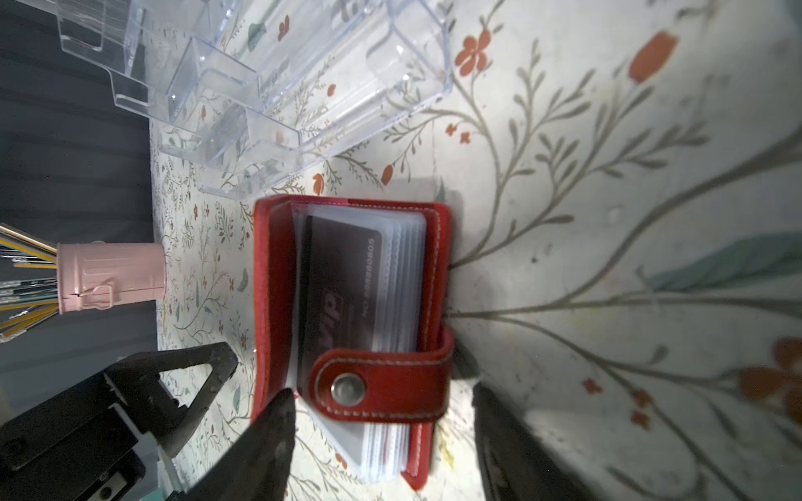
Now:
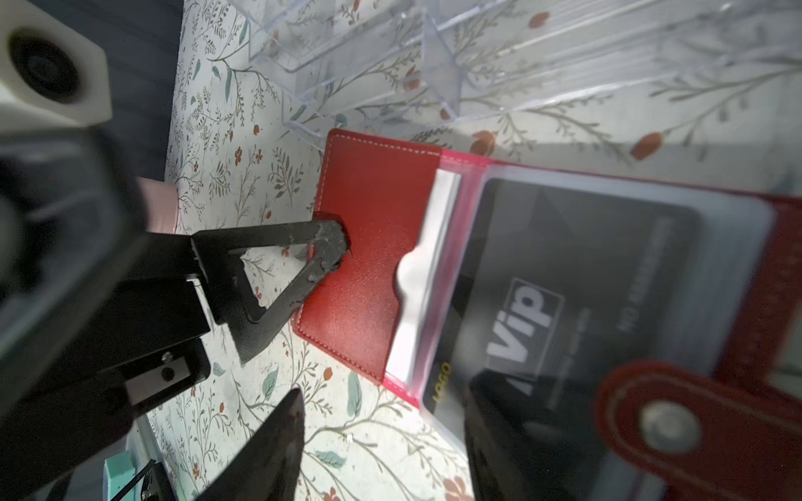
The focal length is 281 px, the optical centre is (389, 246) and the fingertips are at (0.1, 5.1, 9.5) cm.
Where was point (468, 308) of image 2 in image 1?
[307, 316]
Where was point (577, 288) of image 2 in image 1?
[347, 290]
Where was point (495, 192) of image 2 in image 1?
[311, 227]
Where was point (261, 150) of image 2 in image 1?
[208, 205]
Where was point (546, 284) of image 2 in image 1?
[335, 290]
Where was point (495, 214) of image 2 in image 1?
[312, 244]
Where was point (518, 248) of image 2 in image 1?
[323, 265]
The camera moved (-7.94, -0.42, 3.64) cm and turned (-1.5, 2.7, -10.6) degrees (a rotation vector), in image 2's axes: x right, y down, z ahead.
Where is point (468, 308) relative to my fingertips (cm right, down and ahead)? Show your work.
Same point in image 1: (307, 316)
Lens distortion: small
Corrected for the turn = (307, 316) rotated by (1.5, -2.7, 10.6) degrees = (282, 292)
Disparity in x = 282 − 468 = -186 px
Pixels from centre = 282 − 389 = -107 px
Depth = (focal length × move right − pixels from centre × move ahead) / disparity = (281 × (-7.94) − (-107) × 3.64) / (-186) = (-2231.14 − (-389.48)) / (-186) = -1841.66 / (-186) = 9.9 cm
Right of the camera ≈ 2.8 cm
Down from the camera ≈ 2.0 cm
Offset = (right, down, depth) − fingertips = (2.8, 2.0, 9.9) − (0.1, 5.1, 9.5) = (2.7, -3.1, 0.4) cm
Would the fingertips close on that exact spot? no
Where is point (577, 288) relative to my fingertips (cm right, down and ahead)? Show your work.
Same point in image 1: (347, 290)
Lens distortion: small
Corrected for the turn = (347, 290) rotated by (1.5, -2.7, 10.6) degrees = (327, 273)
Disparity in x = 327 − 577 = -250 px
Pixels from centre = 327 − 389 = -62 px
Depth = (focal length × move right − pixels from centre × move ahead) / disparity = (281 × (-7.94) − (-62) × 3.64) / (-250) = (-2231.14 − (-225.68)) / (-250) = -2005.46 / (-250) = 8.0 cm
Right of the camera = (x − centre x) × depth / focal length = (577 − 389) × 8.0 / 281 = 5.4 cm
Down from the camera = (y − centre y) × depth / focal length = (288 − 246) × 8.0 / 281 = 1.2 cm
Offset = (right, down, depth) − fingertips = (5.4, 1.2, 8.0) − (0.1, 5.1, 9.5) = (5.3, -3.9, -1.5) cm
Would the fingertips close on that exact spot? no
